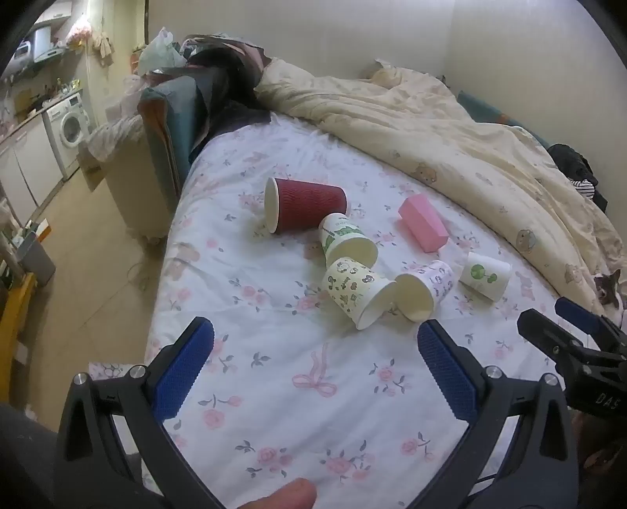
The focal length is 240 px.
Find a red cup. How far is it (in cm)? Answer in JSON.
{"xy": [292, 204], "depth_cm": 34.0}
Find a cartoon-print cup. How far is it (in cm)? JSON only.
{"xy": [364, 294], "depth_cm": 25.0}
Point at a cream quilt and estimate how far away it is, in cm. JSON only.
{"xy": [399, 115], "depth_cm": 71.6}
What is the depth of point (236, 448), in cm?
16.1
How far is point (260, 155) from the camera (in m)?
0.532
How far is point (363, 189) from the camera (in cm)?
50.5
